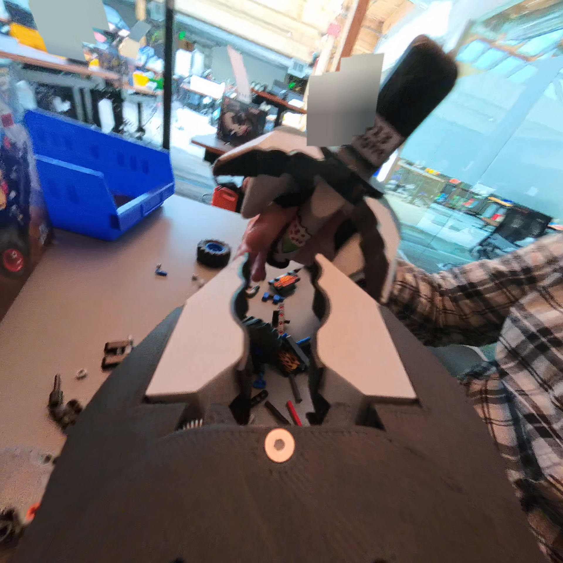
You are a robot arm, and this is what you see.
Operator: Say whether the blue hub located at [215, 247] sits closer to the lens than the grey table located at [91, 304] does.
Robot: No.
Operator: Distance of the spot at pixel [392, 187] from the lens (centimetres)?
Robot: It's 392.7 cm away.
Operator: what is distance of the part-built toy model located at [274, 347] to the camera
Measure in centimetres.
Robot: 24.1 cm.
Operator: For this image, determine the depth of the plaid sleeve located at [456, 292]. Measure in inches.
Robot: Close to 13.9 in.
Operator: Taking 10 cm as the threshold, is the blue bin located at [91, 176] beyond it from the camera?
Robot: Yes.
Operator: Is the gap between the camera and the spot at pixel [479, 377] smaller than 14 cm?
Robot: No.
